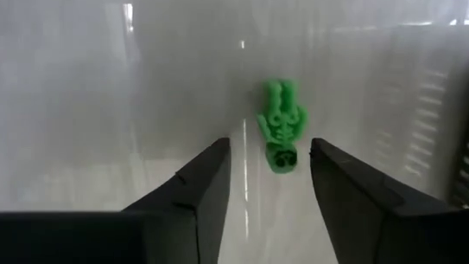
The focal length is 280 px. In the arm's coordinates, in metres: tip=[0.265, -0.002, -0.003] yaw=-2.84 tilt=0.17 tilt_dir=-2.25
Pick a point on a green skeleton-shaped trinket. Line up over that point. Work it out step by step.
Green skeleton-shaped trinket: pixel (280, 133)
Spot straight below the gripper: (278, 154)
Error right in the image ≈ -0.001 m
Error up in the image ≈ 0.012 m
Image right, in the arm's axes = (cos(yaw), sin(yaw)) = (cos(-2.84), sin(-2.84)) = (-0.955, -0.297)
Image up, in the arm's axes = (-sin(yaw), cos(yaw)) = (0.297, -0.955)
Move = error right · image right + error up · image up = -0.001 · (-0.955, -0.297) + 0.012 · (0.297, -0.955) = (0.005, -0.011) m
Goal = tip + move = (0.265, -0.002) + (0.005, -0.011) = (0.270, -0.013) m
Distance to move = √(0.005² + (-0.011)²) = 0.012 m
Lined up to begin with (within 0.02 m)? 0.012 < 0.02, so yes
